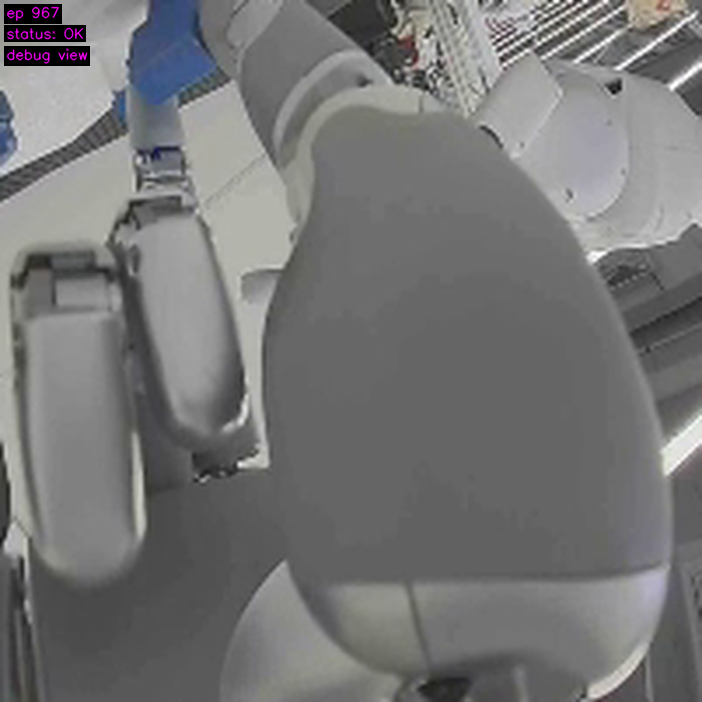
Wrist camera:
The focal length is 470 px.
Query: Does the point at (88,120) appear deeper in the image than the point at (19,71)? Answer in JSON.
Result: {"value": true}
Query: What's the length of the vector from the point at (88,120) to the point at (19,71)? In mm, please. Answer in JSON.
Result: {"value_mm": 164}
